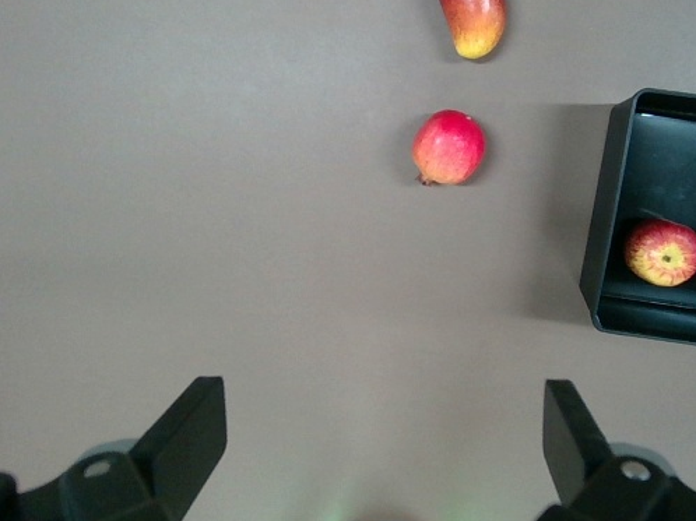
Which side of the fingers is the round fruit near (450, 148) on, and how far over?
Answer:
43mm right, more or less.
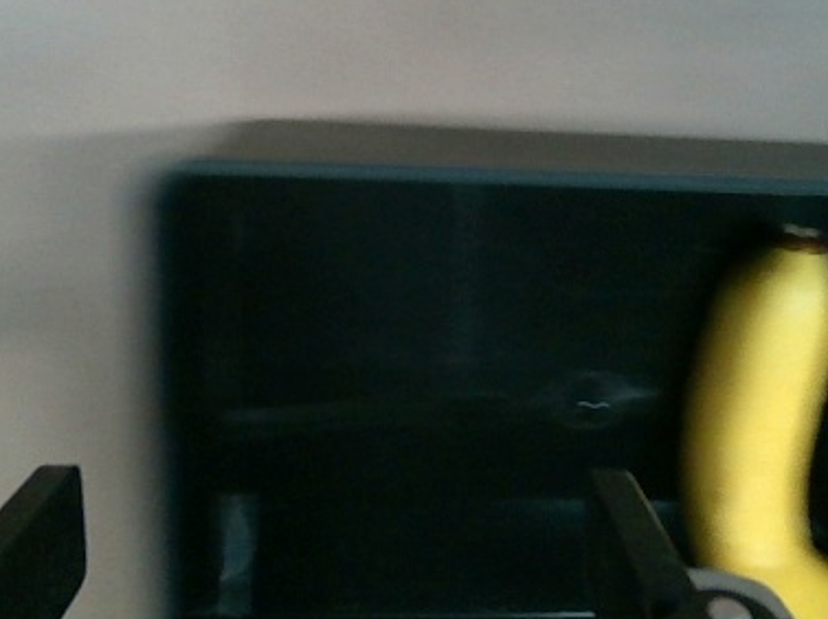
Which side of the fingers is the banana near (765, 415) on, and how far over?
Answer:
150mm right, more or less.
